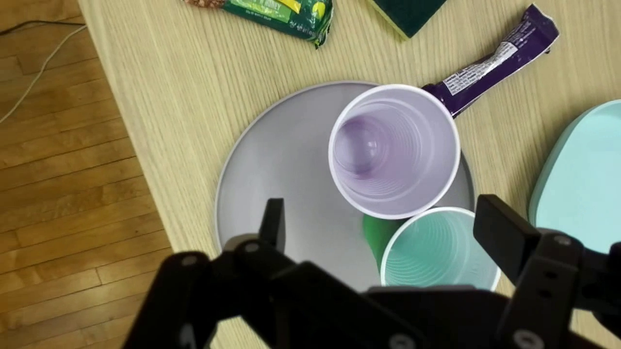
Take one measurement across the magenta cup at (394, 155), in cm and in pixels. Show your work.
True size ~ 9.1 cm
Endpoints: (394, 84), (394, 218)
Size in pixels = 218 - 84 = 134 px
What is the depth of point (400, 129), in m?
0.319
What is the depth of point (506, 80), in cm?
36.9
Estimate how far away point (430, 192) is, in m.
0.260
